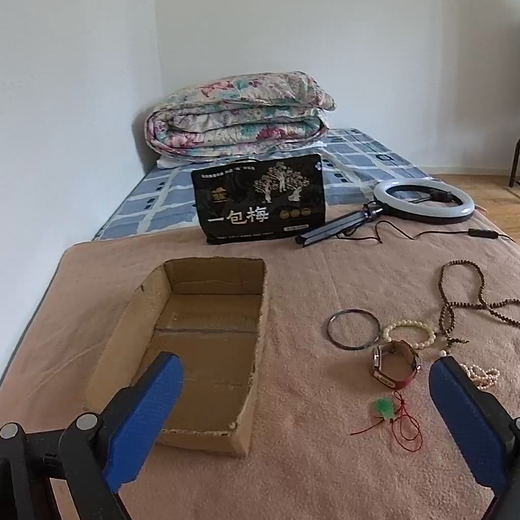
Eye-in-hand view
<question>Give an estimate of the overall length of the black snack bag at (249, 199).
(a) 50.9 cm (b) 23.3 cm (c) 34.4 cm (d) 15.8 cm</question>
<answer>b</answer>
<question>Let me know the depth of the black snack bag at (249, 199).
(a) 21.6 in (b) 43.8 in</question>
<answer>a</answer>
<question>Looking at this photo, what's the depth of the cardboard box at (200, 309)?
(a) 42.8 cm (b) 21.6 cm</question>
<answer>a</answer>
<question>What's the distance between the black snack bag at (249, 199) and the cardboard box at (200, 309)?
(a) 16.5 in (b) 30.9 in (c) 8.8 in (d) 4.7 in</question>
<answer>c</answer>
